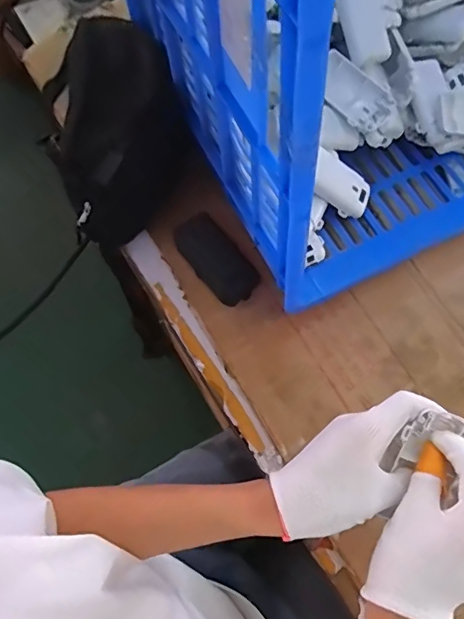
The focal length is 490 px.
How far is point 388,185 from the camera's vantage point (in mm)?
557

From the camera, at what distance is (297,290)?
49.3 centimetres

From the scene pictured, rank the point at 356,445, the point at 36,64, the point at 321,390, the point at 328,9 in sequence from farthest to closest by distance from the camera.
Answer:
the point at 36,64 > the point at 321,390 > the point at 356,445 > the point at 328,9

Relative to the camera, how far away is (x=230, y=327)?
0.531 metres

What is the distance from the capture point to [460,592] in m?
0.273

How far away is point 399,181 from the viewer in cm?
56.0

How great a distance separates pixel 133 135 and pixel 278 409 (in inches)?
13.14

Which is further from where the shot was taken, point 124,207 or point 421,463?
point 124,207

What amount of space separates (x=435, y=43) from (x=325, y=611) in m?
0.700

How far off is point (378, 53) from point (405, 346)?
30.2 centimetres

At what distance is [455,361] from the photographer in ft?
1.593

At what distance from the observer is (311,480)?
325mm

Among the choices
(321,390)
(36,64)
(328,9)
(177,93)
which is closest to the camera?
(328,9)

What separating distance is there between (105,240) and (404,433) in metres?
0.414

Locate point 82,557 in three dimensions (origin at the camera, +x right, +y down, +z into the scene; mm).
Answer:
(-101, 169, 324)

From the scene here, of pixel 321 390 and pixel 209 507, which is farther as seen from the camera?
pixel 321 390

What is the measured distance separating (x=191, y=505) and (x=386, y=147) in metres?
0.440

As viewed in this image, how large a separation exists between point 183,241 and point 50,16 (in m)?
0.453

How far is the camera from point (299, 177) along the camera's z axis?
33.1cm

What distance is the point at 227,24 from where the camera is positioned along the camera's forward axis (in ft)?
1.231

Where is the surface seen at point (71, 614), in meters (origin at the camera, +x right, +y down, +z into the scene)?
(-0.101, 0.194, 0.300)

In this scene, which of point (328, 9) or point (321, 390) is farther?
point (321, 390)

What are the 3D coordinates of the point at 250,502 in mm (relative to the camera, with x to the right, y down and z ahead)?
(14, 138, 336)
